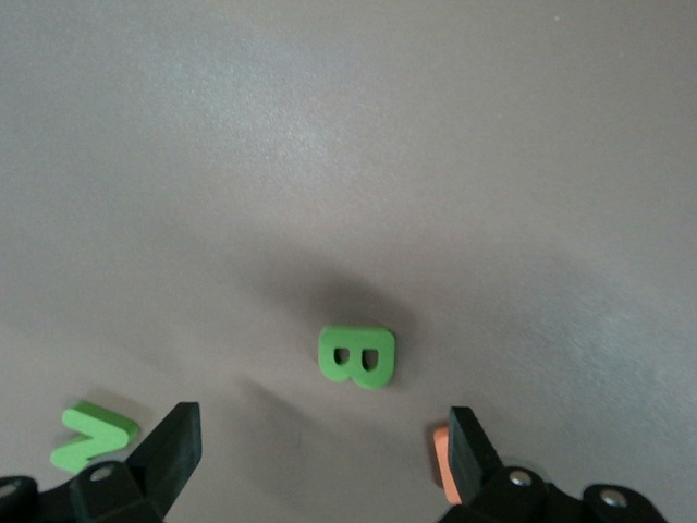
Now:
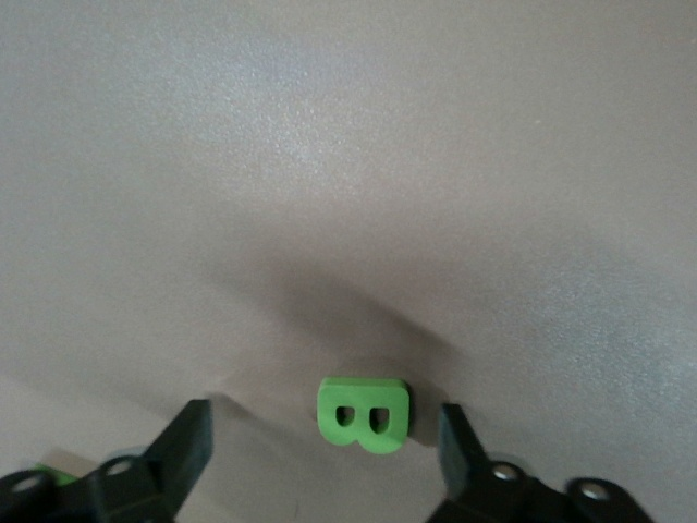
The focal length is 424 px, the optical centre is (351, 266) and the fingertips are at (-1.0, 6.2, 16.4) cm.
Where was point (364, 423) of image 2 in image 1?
[357, 362]
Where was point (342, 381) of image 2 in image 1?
[339, 328]
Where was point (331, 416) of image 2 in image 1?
[329, 356]
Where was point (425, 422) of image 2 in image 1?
[408, 363]
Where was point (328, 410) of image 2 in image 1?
[327, 351]
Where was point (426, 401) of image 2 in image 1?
[410, 347]
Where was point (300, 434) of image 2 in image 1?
[302, 373]
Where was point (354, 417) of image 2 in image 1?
[349, 357]
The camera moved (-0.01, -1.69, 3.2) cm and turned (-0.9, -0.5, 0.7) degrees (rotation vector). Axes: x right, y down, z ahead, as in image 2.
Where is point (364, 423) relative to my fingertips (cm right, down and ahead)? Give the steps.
Match in image 1: (357, 362)
Lens distortion: small
With the camera's turn undone = (357, 362) rotated by (0.9, 0.5, -0.7) degrees = (362, 355)
Shift in y = 355 − 423 = -68 px
Pixels from centre = 355 − 266 = 89 px
Depth = (focal length × move down − pixels from centre × move ahead) ÷ shift = (424 × (-1.69) − 89 × 3.2) ÷ (-68) = (-716.56 − 284.8) ÷ (-68) = -1001.36 ÷ (-68) = 14.7 cm
Right of the camera = (x − centre x) × depth ÷ focal length = (364 − 351) × 14.7 ÷ 424 = 0.5 cm
Down from the camera = (y − centre y) × depth ÷ focal length = (423 − 266) × 14.7 ÷ 424 = 5.4 cm
From the fingertips = (right, down, depth) − fingertips = (0.5, 5.4, 14.7) − (-1.0, 6.2, 16.4) = (1.5, -0.8, -1.7) cm
Between the fingers? yes
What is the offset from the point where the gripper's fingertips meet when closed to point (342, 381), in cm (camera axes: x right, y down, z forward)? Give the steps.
Match in image 1: (339, 328)
Lens distortion: small
With the camera's turn undone = (339, 328) rotated by (0.9, 0.5, -0.7) degrees = (343, 321)
Shift in y = 321 − 381 = -60 px
Pixels from centre = 321 − 266 = 55 px
Depth = (focal length × move down − pixels from centre × move ahead) ÷ shift = (424 × (-1.69) − 55 × 3.2) ÷ (-60) = (-716.56 − 176) ÷ (-60) = -892.56 ÷ (-60) = 14.9 cm
Right of the camera = (x − centre x) × depth ÷ focal length = (342 − 351) × 14.9 ÷ 424 = -0.3 cm
Down from the camera = (y − centre y) × depth ÷ focal length = (381 − 266) × 14.9 ÷ 424 = 4.0 cm
From the fingertips = (right, down, depth) − fingertips = (-0.3, 4.0, 14.9) − (-1.0, 6.2, 16.4) = (0.7, -2.2, -1.5) cm
Between the fingers? no
